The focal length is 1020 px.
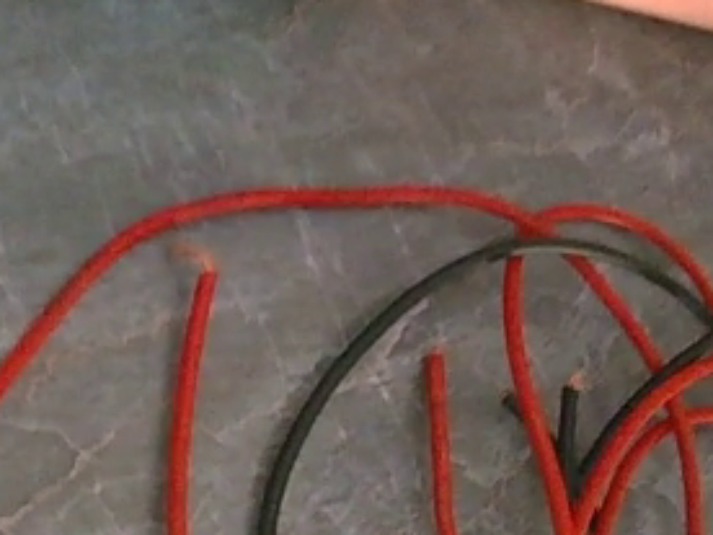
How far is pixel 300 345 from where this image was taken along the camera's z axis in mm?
189

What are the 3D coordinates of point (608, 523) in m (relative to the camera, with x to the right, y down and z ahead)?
(0.050, 0.051, 0.205)

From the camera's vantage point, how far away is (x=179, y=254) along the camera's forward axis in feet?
0.595

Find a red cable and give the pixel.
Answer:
[179, 476]

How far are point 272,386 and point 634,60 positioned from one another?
13.5 cm

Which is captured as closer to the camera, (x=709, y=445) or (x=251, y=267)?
(x=251, y=267)

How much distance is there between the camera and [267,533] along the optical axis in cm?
17.3

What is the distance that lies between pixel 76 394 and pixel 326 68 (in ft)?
0.281

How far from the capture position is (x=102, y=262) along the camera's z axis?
0.172 metres

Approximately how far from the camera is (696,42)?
0.273m

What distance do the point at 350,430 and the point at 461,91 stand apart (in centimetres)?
8.2

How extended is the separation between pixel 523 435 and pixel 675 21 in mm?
122

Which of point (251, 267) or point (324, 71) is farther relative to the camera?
point (324, 71)

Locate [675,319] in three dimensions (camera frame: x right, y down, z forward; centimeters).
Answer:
(7.4, 1.2, 24.0)

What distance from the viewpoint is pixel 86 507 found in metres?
0.161

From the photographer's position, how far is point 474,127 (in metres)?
0.225

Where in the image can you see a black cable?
(267, 533)

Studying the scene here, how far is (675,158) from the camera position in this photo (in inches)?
10.06

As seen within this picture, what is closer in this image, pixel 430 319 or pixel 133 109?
pixel 133 109
